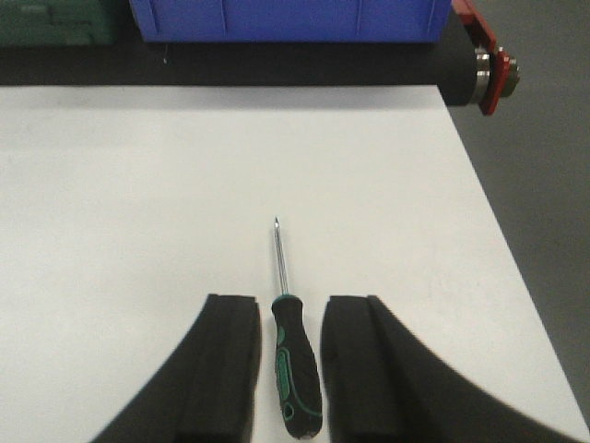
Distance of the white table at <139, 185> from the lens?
About 20.2 inches.
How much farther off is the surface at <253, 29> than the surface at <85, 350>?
About 11.8 inches.
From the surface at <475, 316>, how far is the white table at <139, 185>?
About 14.4 inches.
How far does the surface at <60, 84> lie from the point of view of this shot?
About 26.5 inches.
